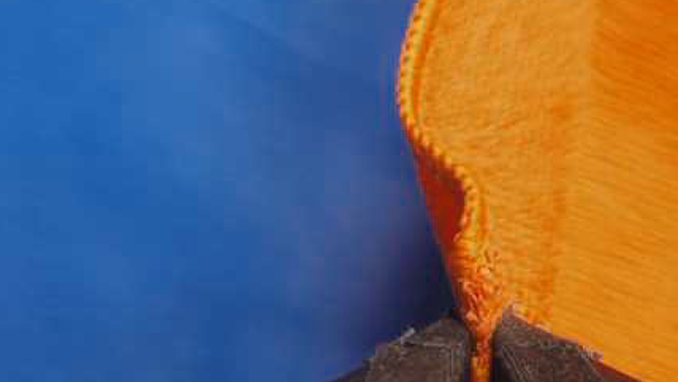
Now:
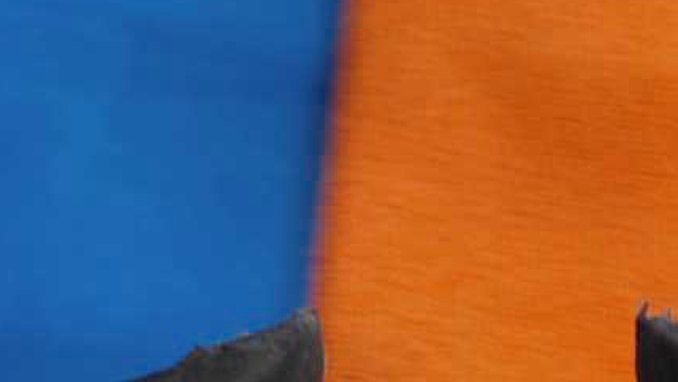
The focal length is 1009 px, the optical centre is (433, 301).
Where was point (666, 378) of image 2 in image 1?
on the gripper
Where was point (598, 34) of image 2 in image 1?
out of view
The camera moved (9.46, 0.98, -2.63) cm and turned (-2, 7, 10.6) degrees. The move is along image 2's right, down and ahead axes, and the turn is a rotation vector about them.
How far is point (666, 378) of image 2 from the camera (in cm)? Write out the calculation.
Match in image 1: it moves with the camera, so can't triangulate
Depth by eye: about 13.6 cm
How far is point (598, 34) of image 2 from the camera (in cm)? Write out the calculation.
Match in image 1: out of view, so can't triangulate
Depth by eye: about 25.7 cm
